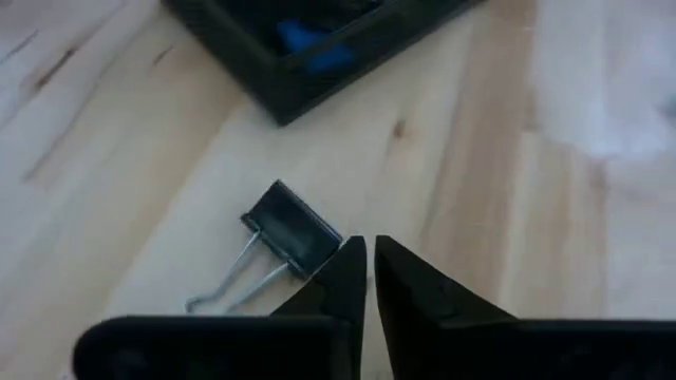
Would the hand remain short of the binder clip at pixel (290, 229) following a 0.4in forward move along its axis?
Yes
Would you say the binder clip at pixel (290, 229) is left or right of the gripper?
left
